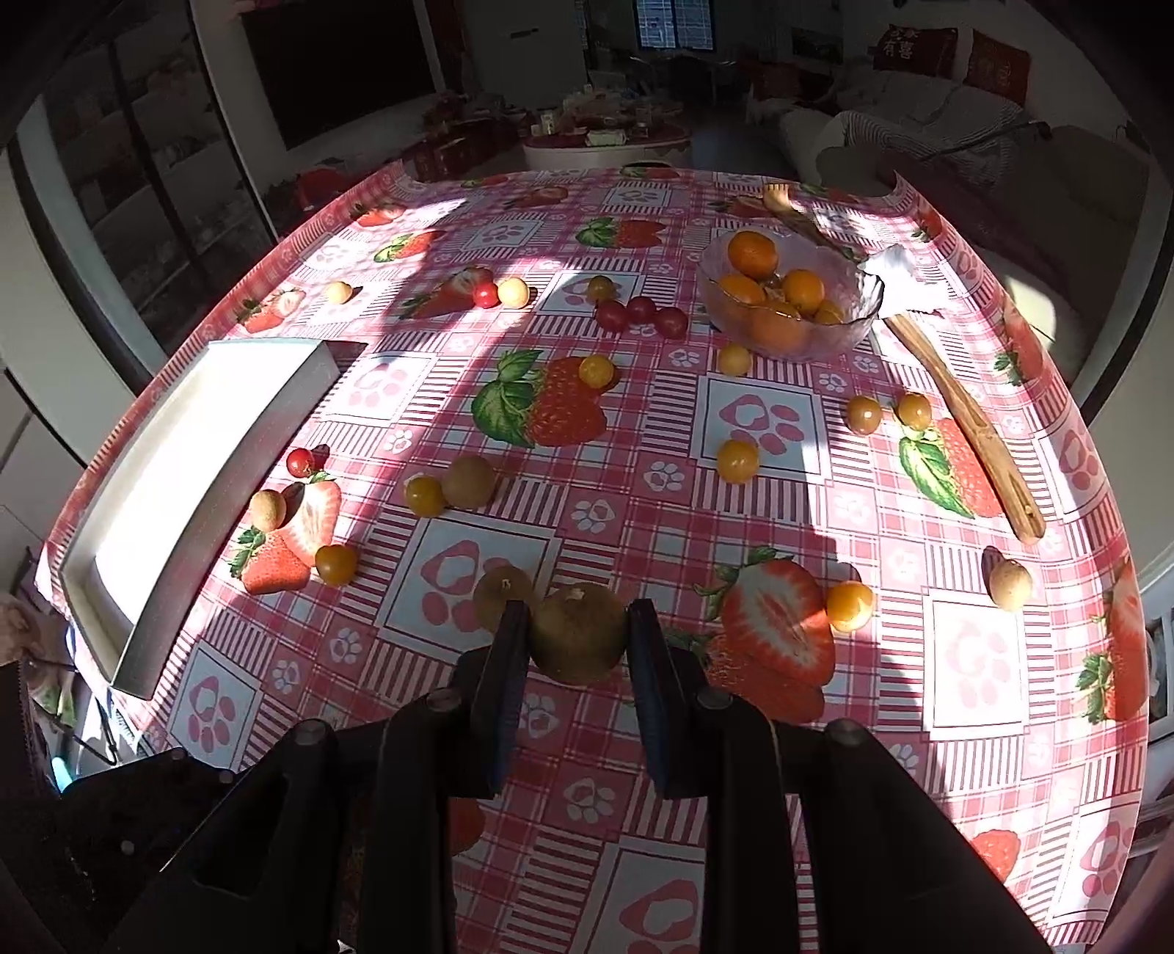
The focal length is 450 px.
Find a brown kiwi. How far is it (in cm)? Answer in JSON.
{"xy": [577, 637], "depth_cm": 10.8}
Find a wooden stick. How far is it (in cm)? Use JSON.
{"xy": [923, 352], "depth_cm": 23.9}
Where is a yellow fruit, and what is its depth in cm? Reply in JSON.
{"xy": [596, 372], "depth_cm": 24.6}
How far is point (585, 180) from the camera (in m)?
0.50
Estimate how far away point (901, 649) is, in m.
0.15
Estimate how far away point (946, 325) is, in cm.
26.6
